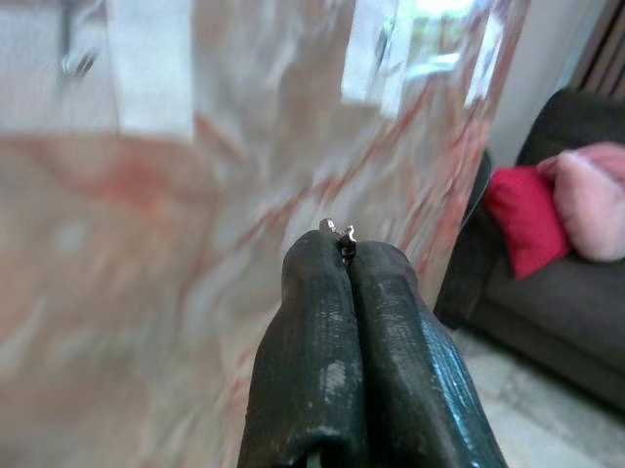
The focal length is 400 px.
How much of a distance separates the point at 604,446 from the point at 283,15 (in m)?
1.379

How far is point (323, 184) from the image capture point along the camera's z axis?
0.257 meters

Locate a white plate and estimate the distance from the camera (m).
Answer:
[146, 67], 0.132 m

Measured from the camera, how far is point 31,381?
141mm

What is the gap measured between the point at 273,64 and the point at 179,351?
0.481ft

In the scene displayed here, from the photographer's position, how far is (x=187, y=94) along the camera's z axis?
5.86 inches

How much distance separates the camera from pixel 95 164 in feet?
0.430

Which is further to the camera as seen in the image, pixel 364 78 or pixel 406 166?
pixel 406 166

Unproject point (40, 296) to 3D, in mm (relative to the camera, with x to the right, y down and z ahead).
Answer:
(-92, 22, 132)

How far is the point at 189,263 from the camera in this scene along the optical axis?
0.184 meters

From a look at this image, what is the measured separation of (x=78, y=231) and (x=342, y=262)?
0.100m

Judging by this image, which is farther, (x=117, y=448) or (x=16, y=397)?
(x=117, y=448)

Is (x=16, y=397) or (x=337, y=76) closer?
(x=16, y=397)

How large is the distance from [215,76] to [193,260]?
0.269 feet

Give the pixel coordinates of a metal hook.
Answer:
(73, 61)

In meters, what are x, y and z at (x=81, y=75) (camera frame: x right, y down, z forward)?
(-0.069, -0.046, 0.117)

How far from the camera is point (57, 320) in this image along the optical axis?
140 millimetres

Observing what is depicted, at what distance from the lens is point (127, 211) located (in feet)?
0.482

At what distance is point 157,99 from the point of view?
14.0cm
